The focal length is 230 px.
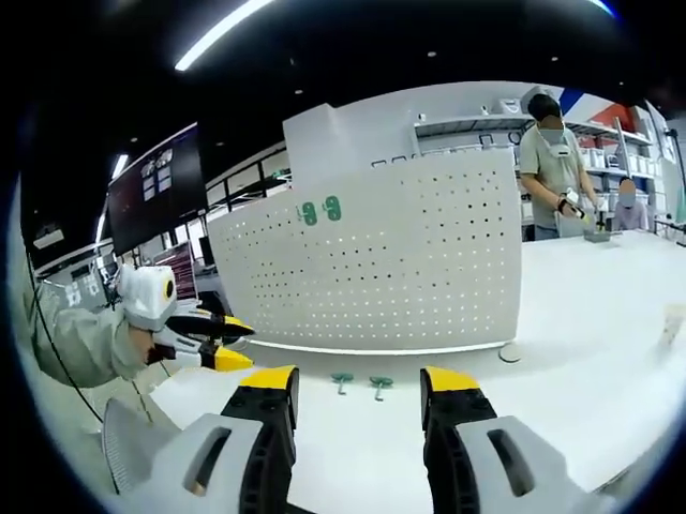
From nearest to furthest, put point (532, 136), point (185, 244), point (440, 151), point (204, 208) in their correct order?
point (204, 208), point (185, 244), point (532, 136), point (440, 151)

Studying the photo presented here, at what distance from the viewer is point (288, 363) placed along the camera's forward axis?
479 millimetres

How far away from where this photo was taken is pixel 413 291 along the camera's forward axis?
1.303 feet

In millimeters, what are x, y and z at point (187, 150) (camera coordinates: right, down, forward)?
(-586, -393, 550)

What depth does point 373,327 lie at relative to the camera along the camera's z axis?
444 millimetres

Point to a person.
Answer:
(553,161)

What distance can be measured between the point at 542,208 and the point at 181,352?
1.693 metres

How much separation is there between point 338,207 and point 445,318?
0.929 feet

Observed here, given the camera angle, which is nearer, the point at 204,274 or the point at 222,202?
the point at 204,274

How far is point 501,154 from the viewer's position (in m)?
0.281

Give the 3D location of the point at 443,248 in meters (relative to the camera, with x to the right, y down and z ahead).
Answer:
(0.145, -0.024, 0.358)

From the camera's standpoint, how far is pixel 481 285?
13.91 inches

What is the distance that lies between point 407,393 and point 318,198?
1.243 ft

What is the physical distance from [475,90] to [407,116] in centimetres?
103.6

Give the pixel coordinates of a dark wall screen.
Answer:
(161, 186)

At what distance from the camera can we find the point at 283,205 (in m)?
0.425

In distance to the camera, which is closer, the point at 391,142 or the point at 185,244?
the point at 185,244

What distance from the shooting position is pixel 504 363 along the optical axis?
0.322 meters

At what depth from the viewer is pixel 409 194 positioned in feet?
1.145
